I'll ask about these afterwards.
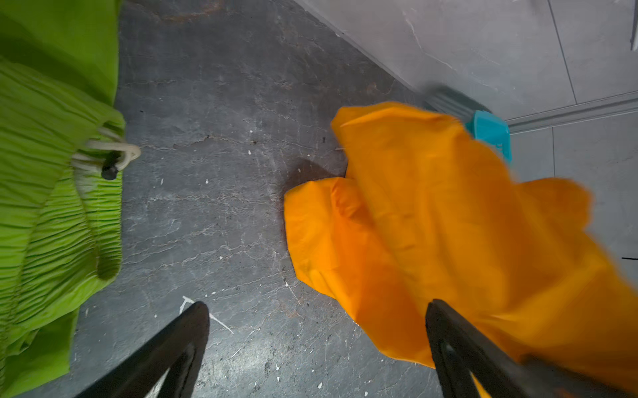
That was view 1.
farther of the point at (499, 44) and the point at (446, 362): point at (499, 44)
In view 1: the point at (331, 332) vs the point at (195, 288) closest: point at (195, 288)
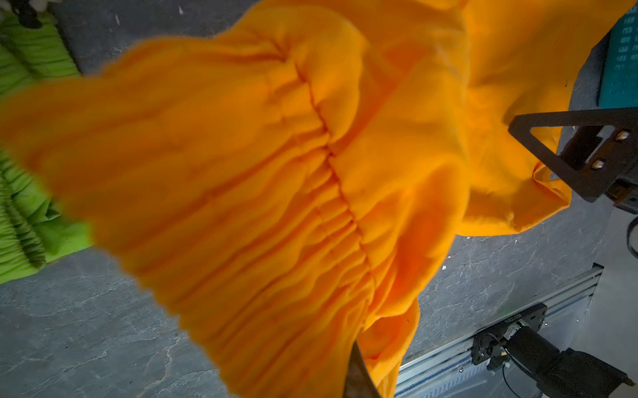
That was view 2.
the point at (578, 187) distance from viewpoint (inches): 6.8
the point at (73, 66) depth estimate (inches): 5.6
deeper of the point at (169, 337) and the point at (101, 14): point at (169, 337)
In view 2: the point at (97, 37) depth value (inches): 5.8
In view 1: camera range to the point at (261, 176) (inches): 10.9
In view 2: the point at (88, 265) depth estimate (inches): 7.2
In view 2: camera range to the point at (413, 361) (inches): 15.2
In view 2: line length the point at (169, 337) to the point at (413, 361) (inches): 15.0
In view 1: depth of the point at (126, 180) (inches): 7.8
